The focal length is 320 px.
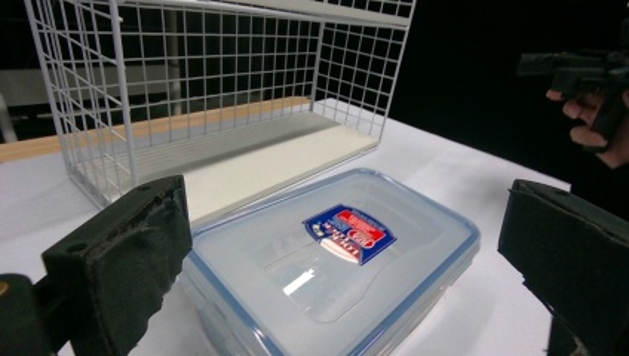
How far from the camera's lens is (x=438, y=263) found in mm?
207

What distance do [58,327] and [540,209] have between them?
4.01 inches

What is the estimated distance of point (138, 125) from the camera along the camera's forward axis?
463 millimetres

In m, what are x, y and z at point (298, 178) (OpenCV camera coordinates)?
(-0.020, 0.001, 0.400)

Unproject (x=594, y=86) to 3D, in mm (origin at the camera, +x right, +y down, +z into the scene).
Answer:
(287, -94, 328)

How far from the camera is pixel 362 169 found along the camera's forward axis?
310mm

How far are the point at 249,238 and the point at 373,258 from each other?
7.7 centimetres

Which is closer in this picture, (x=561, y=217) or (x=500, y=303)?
(x=561, y=217)

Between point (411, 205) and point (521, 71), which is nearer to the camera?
point (411, 205)

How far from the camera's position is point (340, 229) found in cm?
22.0

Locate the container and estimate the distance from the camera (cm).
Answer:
(334, 251), 19.9 cm

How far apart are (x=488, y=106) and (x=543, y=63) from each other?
311 millimetres

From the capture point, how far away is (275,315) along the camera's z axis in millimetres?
154

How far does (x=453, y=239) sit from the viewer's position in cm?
23.1

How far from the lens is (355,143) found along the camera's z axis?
525 mm

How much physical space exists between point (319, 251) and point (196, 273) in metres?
0.071

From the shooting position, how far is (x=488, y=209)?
1.391 feet

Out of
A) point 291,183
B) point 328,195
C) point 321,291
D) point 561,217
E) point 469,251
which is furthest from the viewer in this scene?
point 291,183
